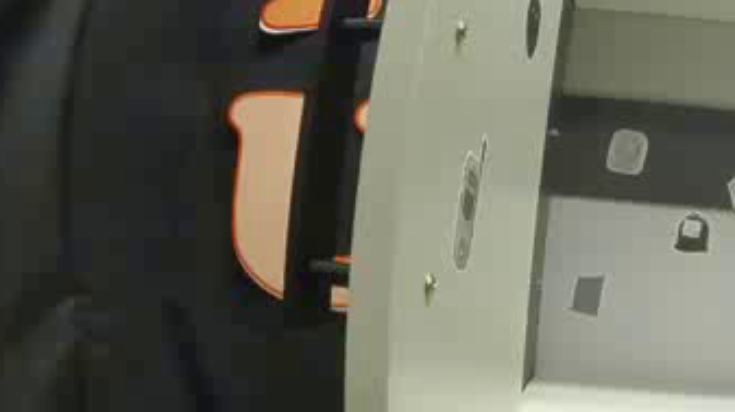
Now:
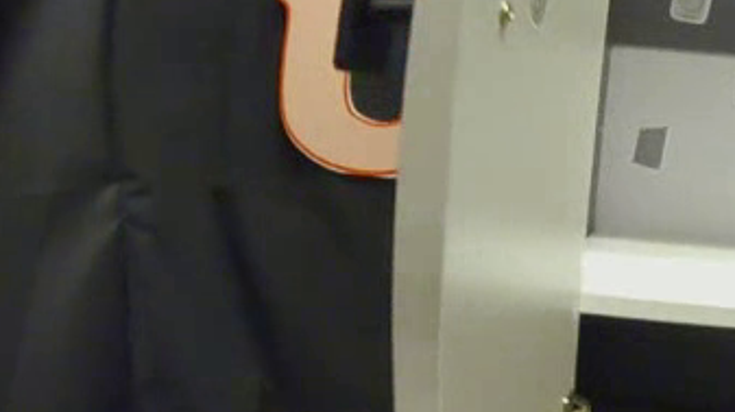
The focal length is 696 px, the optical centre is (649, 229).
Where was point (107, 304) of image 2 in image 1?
out of view
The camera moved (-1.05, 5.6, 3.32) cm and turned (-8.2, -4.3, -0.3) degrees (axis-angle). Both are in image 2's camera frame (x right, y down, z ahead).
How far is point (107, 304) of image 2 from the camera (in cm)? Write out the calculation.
In image 1: out of view, so can't triangulate
Estimated depth ≈ 63.7 cm
